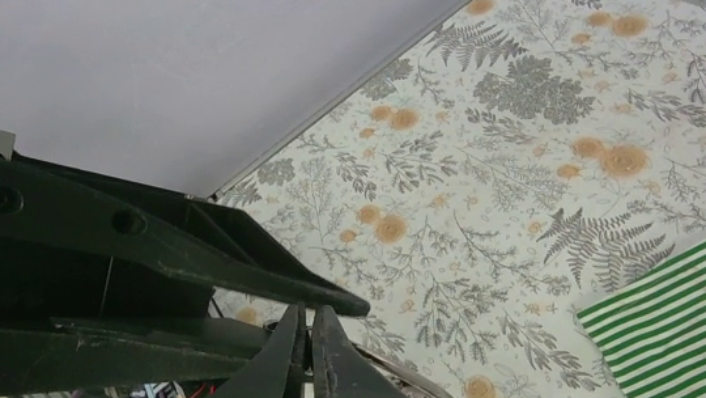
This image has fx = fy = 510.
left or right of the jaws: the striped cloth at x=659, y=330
right
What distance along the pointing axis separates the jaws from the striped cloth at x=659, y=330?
14.6 cm
